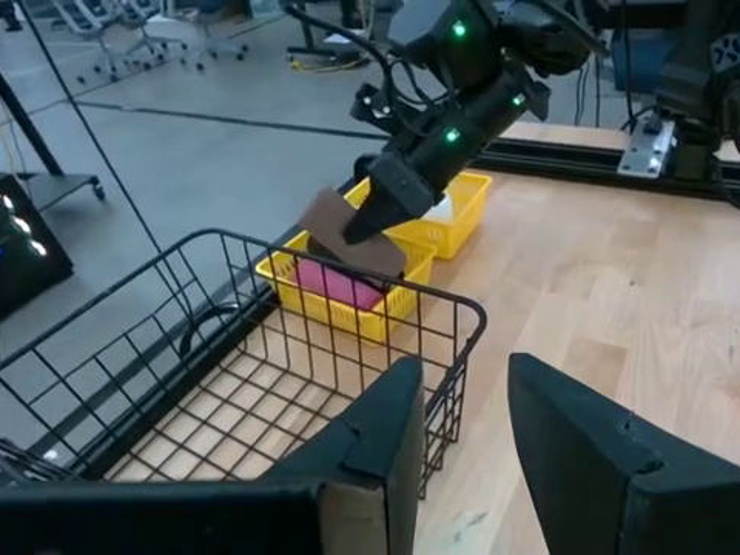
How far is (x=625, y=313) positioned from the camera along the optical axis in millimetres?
468

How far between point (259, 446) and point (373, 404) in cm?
38.2

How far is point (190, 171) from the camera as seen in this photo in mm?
3095

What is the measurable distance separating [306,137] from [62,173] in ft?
4.753

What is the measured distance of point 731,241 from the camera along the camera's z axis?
0.520m

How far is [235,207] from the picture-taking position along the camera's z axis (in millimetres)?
2668

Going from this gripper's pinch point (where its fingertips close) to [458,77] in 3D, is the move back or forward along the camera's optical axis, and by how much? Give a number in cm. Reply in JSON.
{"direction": "forward", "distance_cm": 27.0}

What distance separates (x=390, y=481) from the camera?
0.198 ft

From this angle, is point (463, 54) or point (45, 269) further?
point (45, 269)

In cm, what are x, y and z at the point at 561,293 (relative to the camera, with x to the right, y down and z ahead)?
(20.1, 1.7, 50.6)

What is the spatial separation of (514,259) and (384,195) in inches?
8.57

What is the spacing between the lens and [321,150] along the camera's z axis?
10.040 ft

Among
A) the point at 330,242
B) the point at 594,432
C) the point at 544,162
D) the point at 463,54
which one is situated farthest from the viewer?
the point at 544,162

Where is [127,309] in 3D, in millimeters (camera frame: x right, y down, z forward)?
(-989, 130, 2146)

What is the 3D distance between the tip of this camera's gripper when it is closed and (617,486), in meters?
0.052

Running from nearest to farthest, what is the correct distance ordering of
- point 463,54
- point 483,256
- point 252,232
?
point 463,54
point 483,256
point 252,232

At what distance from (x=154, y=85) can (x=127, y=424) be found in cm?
477.9

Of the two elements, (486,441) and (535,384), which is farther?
(486,441)

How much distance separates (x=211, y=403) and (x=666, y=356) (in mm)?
414

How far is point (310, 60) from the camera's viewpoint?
14.884ft

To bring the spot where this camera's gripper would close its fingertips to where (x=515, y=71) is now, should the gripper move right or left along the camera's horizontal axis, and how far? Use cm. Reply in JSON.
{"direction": "right", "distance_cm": 9.6}

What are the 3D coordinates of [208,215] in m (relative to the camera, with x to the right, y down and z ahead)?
(-0.818, -0.320, 2.655)

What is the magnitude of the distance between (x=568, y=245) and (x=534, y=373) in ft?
1.700

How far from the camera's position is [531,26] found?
37.9cm

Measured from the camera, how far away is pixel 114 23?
4.952 m

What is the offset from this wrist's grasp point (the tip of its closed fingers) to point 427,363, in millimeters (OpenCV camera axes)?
(34, 60, 358)

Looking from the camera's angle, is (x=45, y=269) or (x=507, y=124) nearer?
(x=507, y=124)
